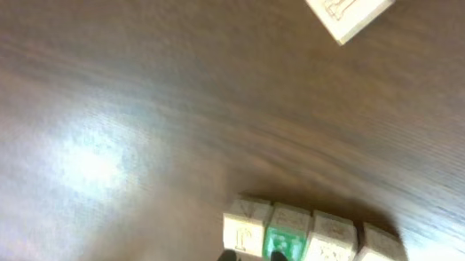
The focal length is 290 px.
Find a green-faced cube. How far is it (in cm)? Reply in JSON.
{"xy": [287, 227], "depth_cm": 20.6}
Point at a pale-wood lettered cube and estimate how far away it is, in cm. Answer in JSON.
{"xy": [247, 217], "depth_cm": 21.1}
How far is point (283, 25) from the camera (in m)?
0.183
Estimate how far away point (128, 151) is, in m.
0.255
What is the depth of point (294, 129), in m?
0.205
